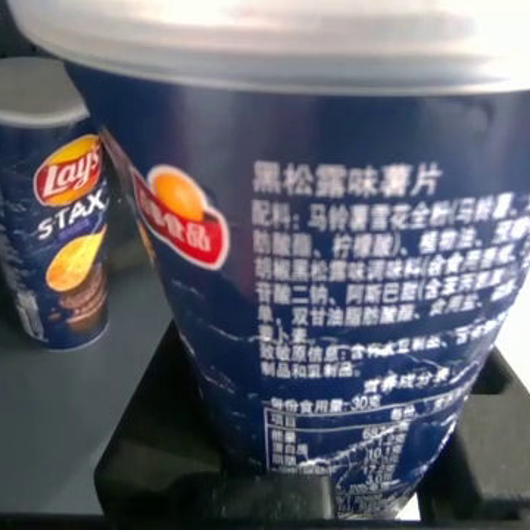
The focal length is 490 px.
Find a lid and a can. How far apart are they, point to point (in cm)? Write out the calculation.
Lid: at (18, 93), depth ≈ 25.9 cm
Can: at (34, 139), depth ≈ 25.6 cm
Difference across the image ≈ 2.8 cm
Depth difference = 25.9 − 25.6 = 0.3 cm
Straight-line distance = √(difference across the image² + depth difference²) = √(2.8² + 0.3²) = 2.8 cm
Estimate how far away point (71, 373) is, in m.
0.364
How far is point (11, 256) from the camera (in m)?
0.306
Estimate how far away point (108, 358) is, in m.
0.381
